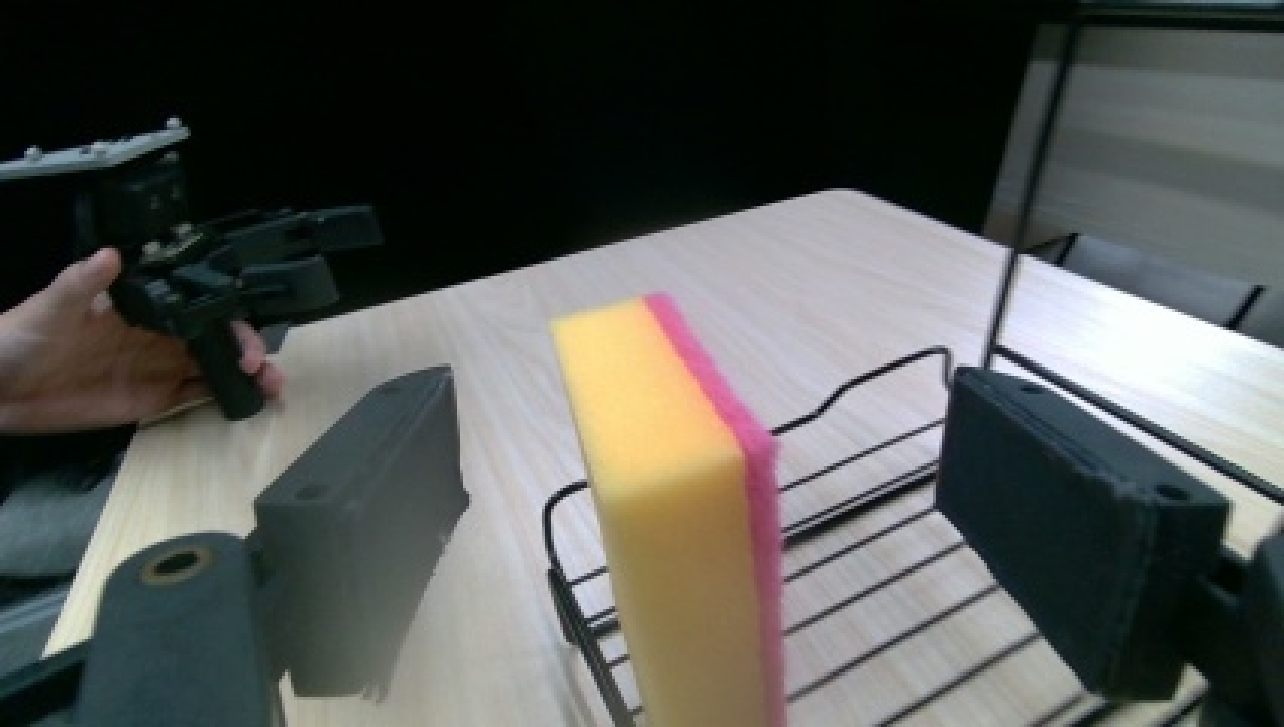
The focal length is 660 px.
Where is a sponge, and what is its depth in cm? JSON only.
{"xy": [667, 516], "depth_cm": 10.9}
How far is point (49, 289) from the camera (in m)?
0.32
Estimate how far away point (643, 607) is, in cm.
11.7
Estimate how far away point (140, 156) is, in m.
0.33
